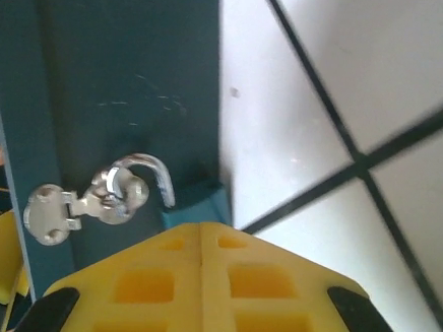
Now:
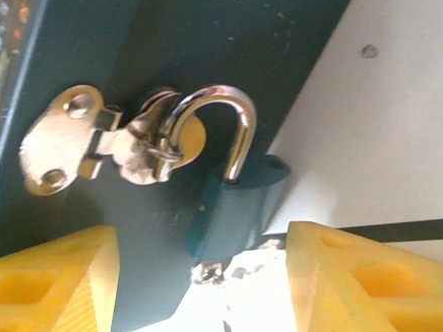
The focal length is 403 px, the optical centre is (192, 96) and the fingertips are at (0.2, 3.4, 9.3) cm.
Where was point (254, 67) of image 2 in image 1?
[163, 130]
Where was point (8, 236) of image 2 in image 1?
[52, 269]
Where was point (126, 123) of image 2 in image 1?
[82, 194]
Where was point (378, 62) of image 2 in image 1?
[243, 99]
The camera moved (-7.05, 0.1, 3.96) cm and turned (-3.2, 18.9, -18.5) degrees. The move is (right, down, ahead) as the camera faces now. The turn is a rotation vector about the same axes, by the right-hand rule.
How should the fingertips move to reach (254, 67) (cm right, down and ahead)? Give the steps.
Same point in image 1: (163, 130)
Lens distortion: small
With the camera's turn undone = (163, 130) rotated by (3.2, -18.9, 18.5) degrees = (17, 75)
Shift in x = 17 - 254 = -237 px
Pixels from centre = 17 - 192 = -175 px
Depth = (focal length * move right - pixels from centre * move ahead) / shift = (403 * (-7.05) - (-175) * 3.96) / (-237) = (-2841.15 - (-693)) / (-237) = -2148.15 / (-237) = 9.1 cm
Right of the camera = (x - centre x) * depth / focal length = (254 - 192) * 9.1 / 403 = 1.4 cm
Down from the camera = (y - centre y) * depth / focal length = (67 - 96) * 9.1 / 403 = -0.7 cm
Offset = (right, down, depth) - fingertips = (1.4, -0.7, 9.1) - (0.2, 3.4, 9.3) = (1.2, -4.1, -0.2) cm
If I closed now, would that point be between the fingertips? no
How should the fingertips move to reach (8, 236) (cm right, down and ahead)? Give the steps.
Same point in image 1: (52, 269)
Lens distortion: small
With the camera's turn undone = (52, 269) rotated by (3.2, -18.9, 18.5) degrees = (-175, 191)
Shift in x = -175 - 8 = -183 px
Pixels from centre = -175 - 192 = -367 px
Depth = (focal length * move right - pixels from centre * move ahead) / shift = (403 * (-7.05) - (-367) * 3.96) / (-183) = (-2841.15 - (-1453.32)) / (-183) = -1387.83 / (-183) = 7.6 cm
Right of the camera = (x - centre x) * depth / focal length = (8 - 192) * 7.6 / 403 = -3.5 cm
Down from the camera = (y - centre y) * depth / focal length = (236 - 96) * 7.6 / 403 = 2.6 cm
Offset = (right, down, depth) - fingertips = (-3.5, 2.6, 7.6) - (0.2, 3.4, 9.3) = (-3.7, -0.8, -1.7) cm
If I closed now, would that point be between the fingertips? maybe
